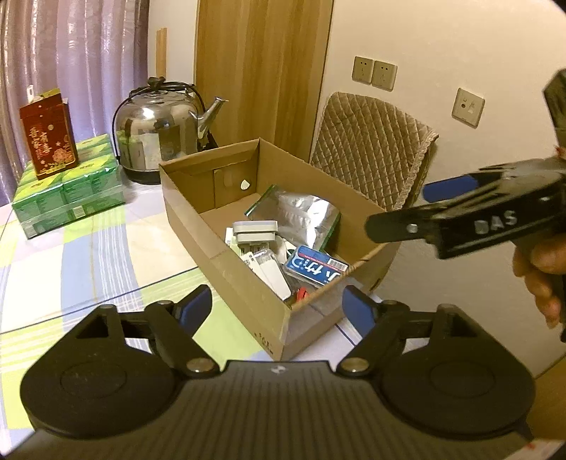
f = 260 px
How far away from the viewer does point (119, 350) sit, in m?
0.058
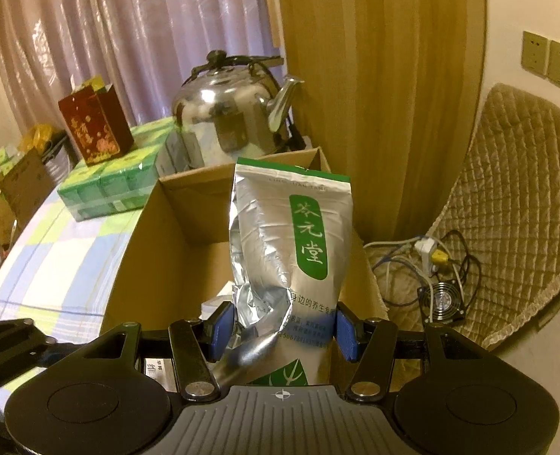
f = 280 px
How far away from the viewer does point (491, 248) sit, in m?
0.505
